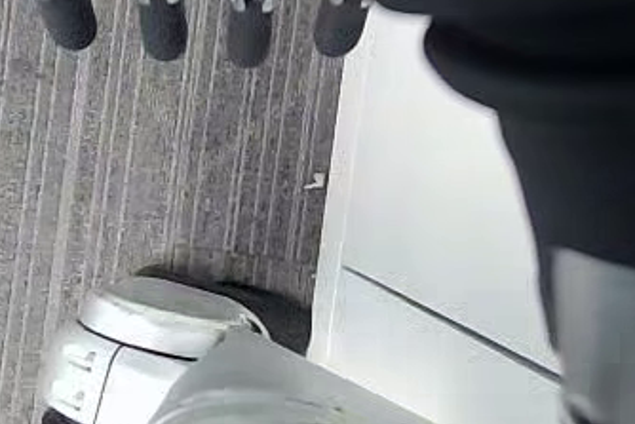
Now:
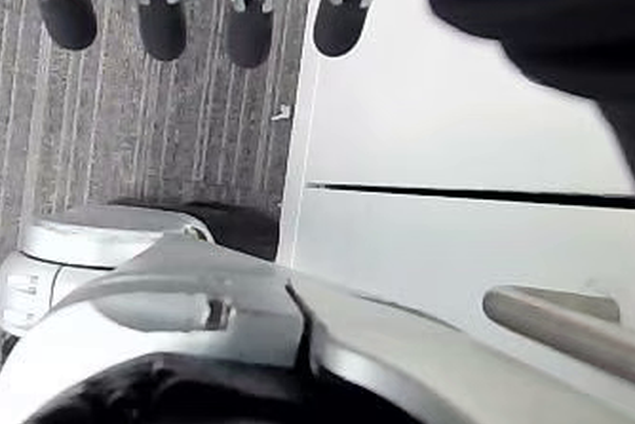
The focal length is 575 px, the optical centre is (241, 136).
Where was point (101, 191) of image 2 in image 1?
[131, 260]
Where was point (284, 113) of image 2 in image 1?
[317, 181]
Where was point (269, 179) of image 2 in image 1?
[302, 249]
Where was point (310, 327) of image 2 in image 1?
on the gripper
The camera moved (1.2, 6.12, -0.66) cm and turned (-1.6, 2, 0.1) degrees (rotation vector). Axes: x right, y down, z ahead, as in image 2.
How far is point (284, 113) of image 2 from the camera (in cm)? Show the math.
Match in image 1: (317, 181)
Lens distortion: small
Corrected for the turn = (317, 181) rotated by (1.6, -2, -0.1) degrees = (297, 165)
Parallax in y = 165 - 113 = 52 px
Pixels from centre = 165 - 136 = 29 px
Depth = (focal length · move down - pixels from centre · move ahead) / parallax = (575 · 6.12 - 29 · (-0.66)) / 52 = (3519 - (-19.14)) / 52 = 3538.14 / 52 = 68.0 cm
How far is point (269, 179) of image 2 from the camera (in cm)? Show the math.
Match in image 1: (302, 249)
Lens distortion: small
Corrected for the turn = (302, 249) rotated by (1.6, -2, -0.1) degrees = (282, 232)
Parallax in y = 232 - 179 = 53 px
Pixels from centre = 232 - 136 = 96 px
Depth = (focal length · move down - pixels from centre · move ahead) / parallax = (575 · 6.12 - 96 · (-0.66)) / 53 = (3519 - (-63.36)) / 53 = 3582.36 / 53 = 67.6 cm
